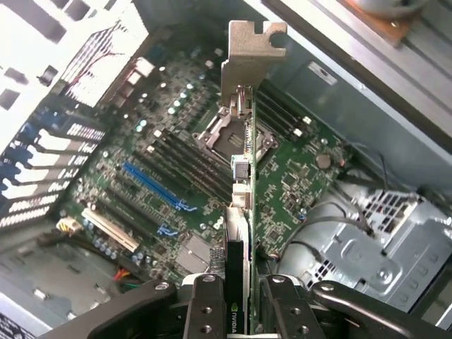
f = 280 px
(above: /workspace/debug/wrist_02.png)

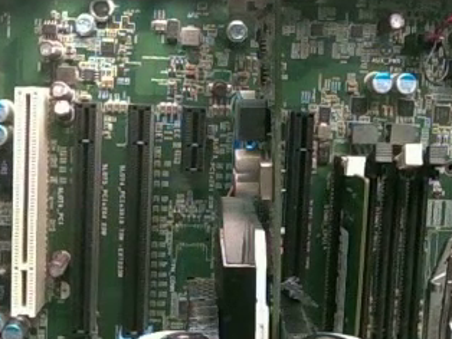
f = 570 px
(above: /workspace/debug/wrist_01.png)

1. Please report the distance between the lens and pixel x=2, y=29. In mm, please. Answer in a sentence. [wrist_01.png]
Its depth is about 212 mm.
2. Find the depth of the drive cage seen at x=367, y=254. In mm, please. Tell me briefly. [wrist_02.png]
309 mm.
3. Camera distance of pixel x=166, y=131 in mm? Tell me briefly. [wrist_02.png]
371 mm or so.
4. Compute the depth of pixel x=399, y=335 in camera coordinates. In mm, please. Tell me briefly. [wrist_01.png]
Close to 235 mm.
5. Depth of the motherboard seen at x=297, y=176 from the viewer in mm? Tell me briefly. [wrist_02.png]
Roughly 387 mm.
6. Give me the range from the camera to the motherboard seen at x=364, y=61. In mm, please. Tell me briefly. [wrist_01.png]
Roughly 221 mm.
